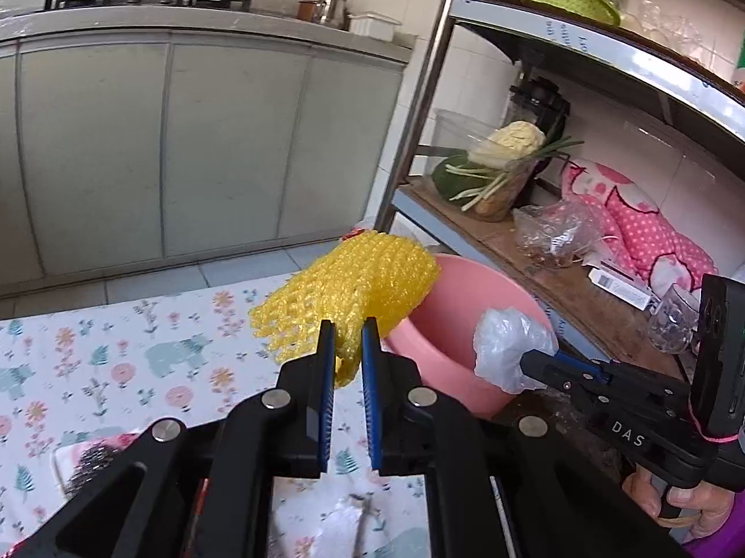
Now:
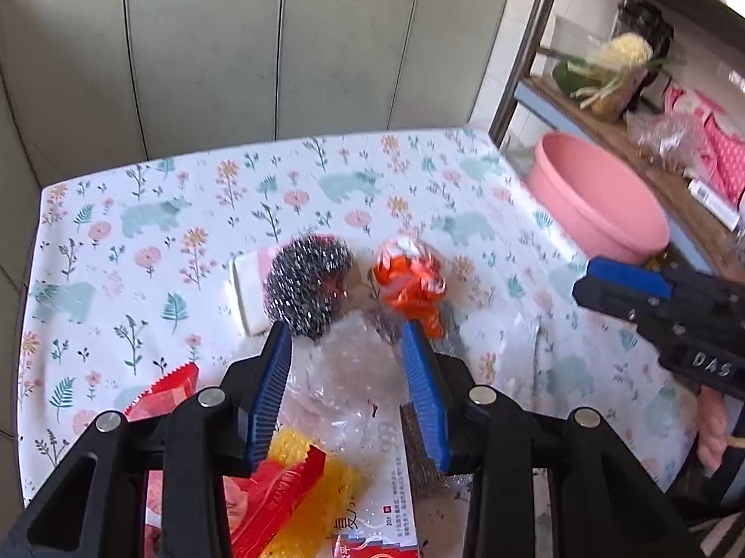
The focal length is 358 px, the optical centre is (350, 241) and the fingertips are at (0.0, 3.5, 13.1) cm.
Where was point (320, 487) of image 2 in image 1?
out of view
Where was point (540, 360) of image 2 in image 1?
[366, 542]
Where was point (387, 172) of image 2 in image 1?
[217, 337]
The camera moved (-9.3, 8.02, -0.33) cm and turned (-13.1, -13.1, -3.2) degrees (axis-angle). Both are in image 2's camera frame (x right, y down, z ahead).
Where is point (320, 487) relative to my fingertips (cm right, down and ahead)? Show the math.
In image 1: out of view, so can't triangulate
Depth by eye ≈ 13.3 cm
Right of the camera ≈ -1.4 cm
Down from the camera ≈ 11.1 cm
From the fingertips = (right, down, depth) - fingertips = (-1.4, 11.1, 13.3) - (0.0, 3.5, 13.1) = (-1.4, 7.6, 0.2) cm
Between the fingers? no
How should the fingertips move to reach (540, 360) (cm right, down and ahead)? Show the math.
In image 1: (366, 542)
Lens distortion: too large to triangulate
Depth by eye ≈ 23.1 cm
Right of the camera ≈ 14.3 cm
Down from the camera ≈ 9.0 cm
From the fingertips = (right, down, depth) - fingertips = (14.3, 9.0, 23.1) - (0.0, 3.5, 13.1) = (14.3, 5.5, 10.0) cm
Between the fingers? no
